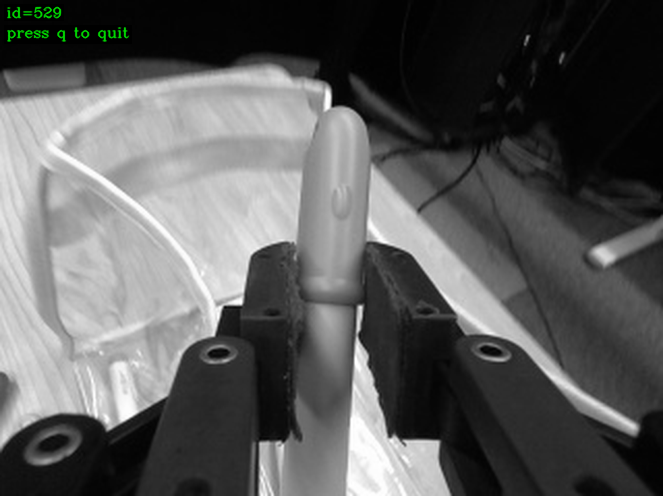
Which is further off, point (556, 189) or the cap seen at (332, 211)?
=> point (556, 189)
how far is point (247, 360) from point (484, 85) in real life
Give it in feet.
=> 5.7 ft
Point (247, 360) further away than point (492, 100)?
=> no
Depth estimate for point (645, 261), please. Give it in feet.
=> 5.6 ft
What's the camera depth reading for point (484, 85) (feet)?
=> 5.3 ft
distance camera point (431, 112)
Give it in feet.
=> 5.6 ft
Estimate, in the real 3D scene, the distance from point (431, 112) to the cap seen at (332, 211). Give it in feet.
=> 5.7 ft
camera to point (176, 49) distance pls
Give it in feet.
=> 5.0 ft
